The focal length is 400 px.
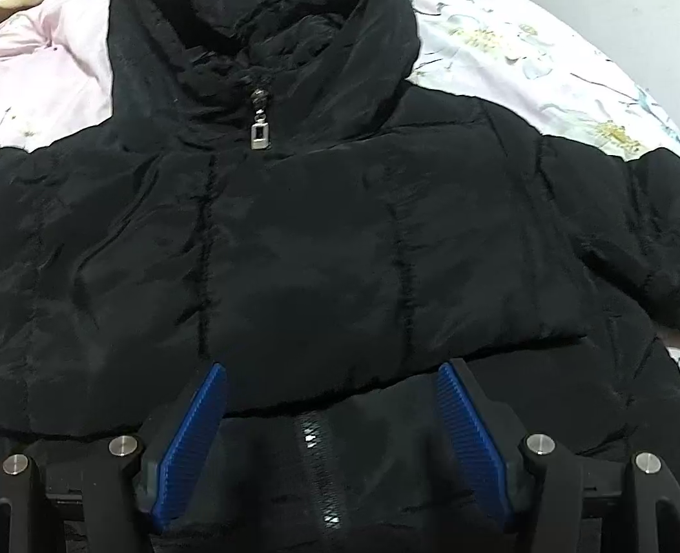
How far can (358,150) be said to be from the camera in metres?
0.25

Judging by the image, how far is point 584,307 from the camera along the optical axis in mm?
210

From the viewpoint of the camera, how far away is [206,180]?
203 mm

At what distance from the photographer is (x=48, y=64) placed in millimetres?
344

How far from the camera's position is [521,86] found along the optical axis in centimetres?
35.3

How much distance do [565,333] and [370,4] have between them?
0.911 ft

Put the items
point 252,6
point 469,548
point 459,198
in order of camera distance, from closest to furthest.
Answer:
point 469,548 → point 459,198 → point 252,6

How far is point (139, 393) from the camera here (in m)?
0.16

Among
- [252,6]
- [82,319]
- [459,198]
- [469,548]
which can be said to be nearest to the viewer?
[469,548]

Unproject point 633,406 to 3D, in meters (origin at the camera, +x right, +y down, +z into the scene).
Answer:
(0.171, 0.078, 0.176)

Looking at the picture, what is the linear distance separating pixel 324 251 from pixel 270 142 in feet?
0.32

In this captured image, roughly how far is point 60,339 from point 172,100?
18.4 centimetres

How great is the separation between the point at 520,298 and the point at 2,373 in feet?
0.95

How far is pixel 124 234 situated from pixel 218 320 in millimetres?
66

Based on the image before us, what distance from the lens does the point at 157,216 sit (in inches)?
7.22

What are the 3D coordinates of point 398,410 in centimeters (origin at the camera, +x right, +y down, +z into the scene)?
(2.8, 6.3, 17.9)

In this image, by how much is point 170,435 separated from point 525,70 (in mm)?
463

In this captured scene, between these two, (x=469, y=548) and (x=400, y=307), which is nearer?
(x=469, y=548)

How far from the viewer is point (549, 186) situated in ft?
0.84

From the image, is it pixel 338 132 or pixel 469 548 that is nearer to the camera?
pixel 469 548

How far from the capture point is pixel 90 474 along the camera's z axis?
6.1cm

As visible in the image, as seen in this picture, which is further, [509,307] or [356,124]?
[356,124]

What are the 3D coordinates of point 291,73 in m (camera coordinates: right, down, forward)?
(-0.035, -0.146, 0.259)
